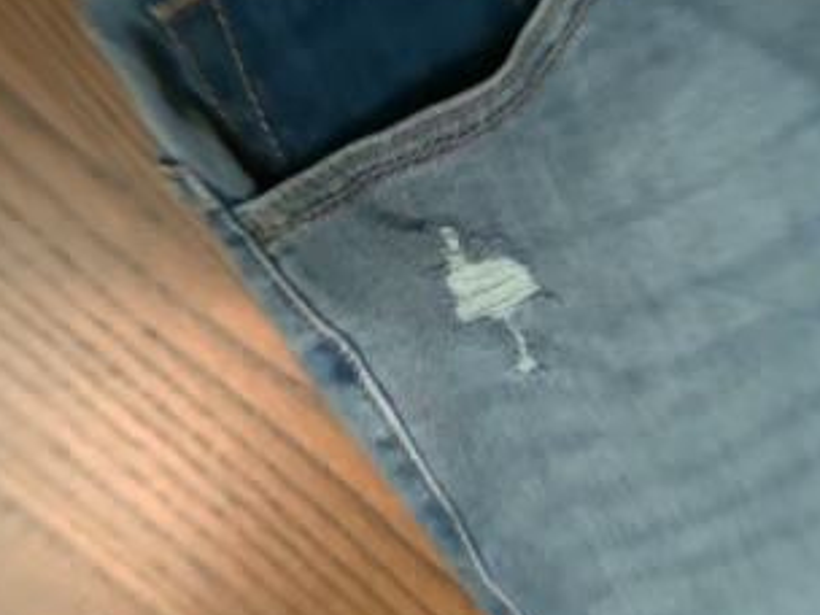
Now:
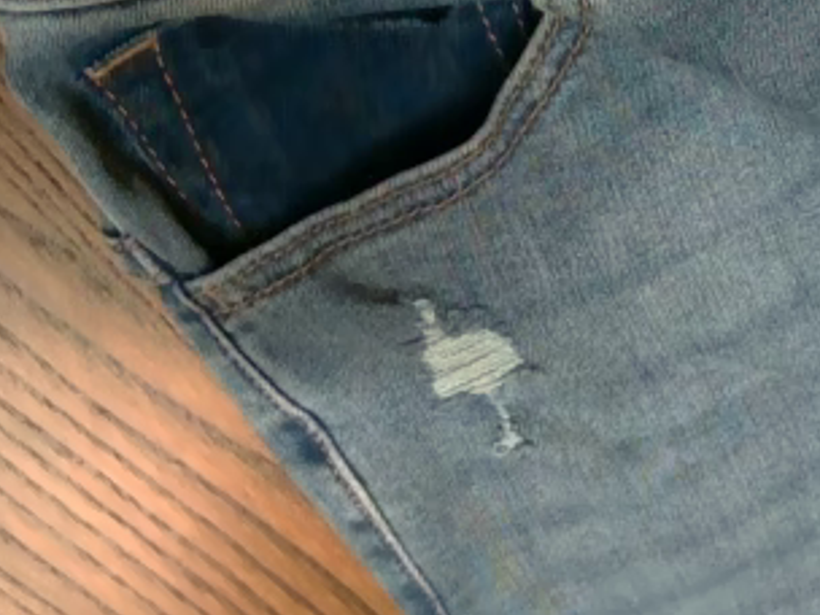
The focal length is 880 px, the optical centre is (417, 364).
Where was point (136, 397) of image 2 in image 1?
[183, 321]
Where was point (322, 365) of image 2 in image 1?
[355, 288]
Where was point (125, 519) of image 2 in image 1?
[170, 437]
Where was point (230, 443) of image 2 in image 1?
[267, 366]
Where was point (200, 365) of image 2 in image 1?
[243, 289]
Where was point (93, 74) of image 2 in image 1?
[157, 13]
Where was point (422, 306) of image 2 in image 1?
[446, 233]
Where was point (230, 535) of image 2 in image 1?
[265, 453]
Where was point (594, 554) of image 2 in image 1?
[603, 479]
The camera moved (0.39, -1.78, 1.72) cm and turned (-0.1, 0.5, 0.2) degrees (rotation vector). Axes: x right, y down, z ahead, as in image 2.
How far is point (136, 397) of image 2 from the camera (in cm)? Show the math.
In image 1: (183, 321)
Lens distortion: small
With the camera's turn undone = (183, 321) rotated by (0.1, -0.5, -0.2) degrees = (175, 320)
Parallax in y = 320 - 397 = -77 px
Pixels from centre = 320 - 364 = -44 px
Depth = (focal length × move down - pixels from centre × move ahead) / parallax = (880 × (-1.78) - (-44) × 1.72) / (-77) = (-1566.4 - (-75.68)) / (-77) = -1490.72 / (-77) = 19.4 cm
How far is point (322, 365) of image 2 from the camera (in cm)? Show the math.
In image 1: (355, 288)
Lens distortion: small
With the camera's turn undone = (355, 288) rotated by (0.1, -0.5, -0.2) degrees = (347, 287)
Parallax in y = 287 - 365 = -78 px
Pixels from centre = 287 - 364 = -77 px
Depth = (focal length × move down - pixels from centre × move ahead) / parallax = (880 × (-1.78) - (-77) × 1.72) / (-78) = (-1566.4 - (-132.44)) / (-78) = -1433.96 / (-78) = 18.4 cm
